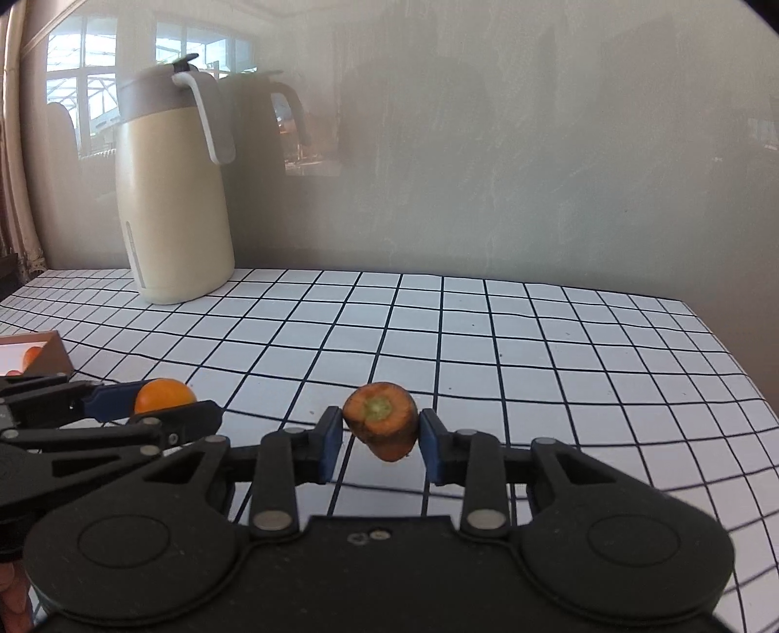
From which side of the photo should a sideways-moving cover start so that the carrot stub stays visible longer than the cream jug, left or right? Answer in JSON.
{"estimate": "left"}

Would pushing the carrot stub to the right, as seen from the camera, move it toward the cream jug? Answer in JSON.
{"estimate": "no"}

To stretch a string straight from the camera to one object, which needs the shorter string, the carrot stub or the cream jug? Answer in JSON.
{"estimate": "the carrot stub"}

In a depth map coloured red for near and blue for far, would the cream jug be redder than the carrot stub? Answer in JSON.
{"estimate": "no"}

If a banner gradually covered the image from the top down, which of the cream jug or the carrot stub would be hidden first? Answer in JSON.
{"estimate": "the cream jug"}

